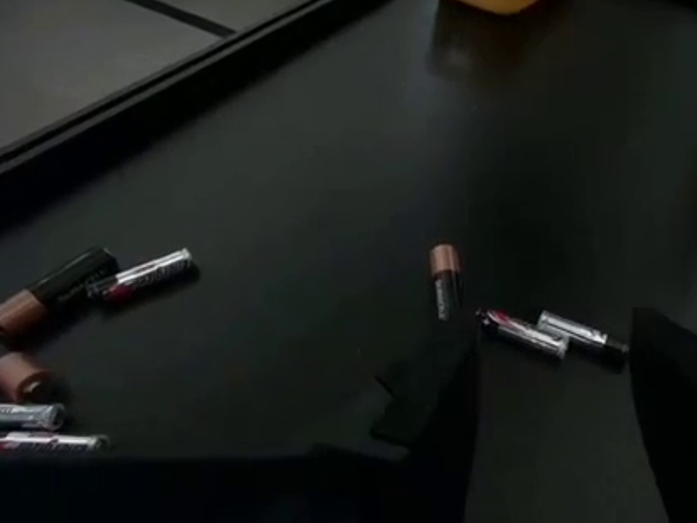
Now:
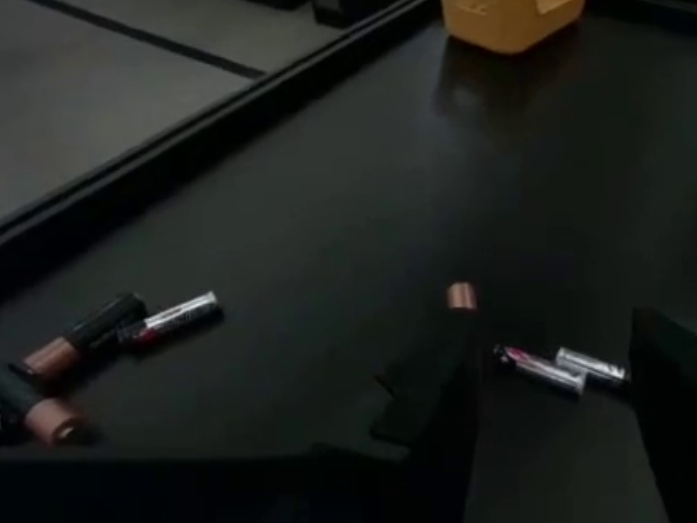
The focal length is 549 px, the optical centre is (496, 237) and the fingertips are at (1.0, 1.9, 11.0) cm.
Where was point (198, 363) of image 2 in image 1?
[172, 321]
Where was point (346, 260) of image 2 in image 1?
[329, 220]
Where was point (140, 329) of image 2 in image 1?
[111, 285]
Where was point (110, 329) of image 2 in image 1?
[79, 284]
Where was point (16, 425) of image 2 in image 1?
out of view
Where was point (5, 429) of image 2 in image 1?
out of view
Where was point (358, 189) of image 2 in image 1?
[343, 148]
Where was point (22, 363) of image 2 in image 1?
out of view
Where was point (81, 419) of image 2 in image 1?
[48, 374]
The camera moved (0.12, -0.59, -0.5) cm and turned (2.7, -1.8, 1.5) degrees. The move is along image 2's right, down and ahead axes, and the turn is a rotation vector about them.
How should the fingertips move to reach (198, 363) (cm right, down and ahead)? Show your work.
Match in image 1: (172, 321)
Lens distortion: small
Without the rotation = (172, 321) rotated by (-2.7, 1.8, -1.5) degrees = (195, 354)
Parallax in y = 354 - 363 = -9 px, too small to triangulate
Depth ~ 24.9 cm
Right of the camera ~ -13.7 cm
Down from the camera ~ 5.8 cm
Offset = (right, down, depth) - fingertips = (-13.7, 5.8, 24.9) - (1.0, 1.9, 11.0) = (-14.7, 3.9, 13.9) cm
Would closing now pinch that exact spot? no
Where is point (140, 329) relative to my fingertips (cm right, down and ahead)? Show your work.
Match in image 1: (111, 285)
Lens distortion: small, but the shift is too small to rely on once the turn is undone
Depth ~ 25.1 cm
Right of the camera ~ -16.5 cm
Down from the camera ~ 4.3 cm
Offset = (right, down, depth) - fingertips = (-16.5, 4.3, 25.1) - (1.0, 1.9, 11.0) = (-17.5, 2.4, 14.1) cm
Would closing now pinch that exact spot? no
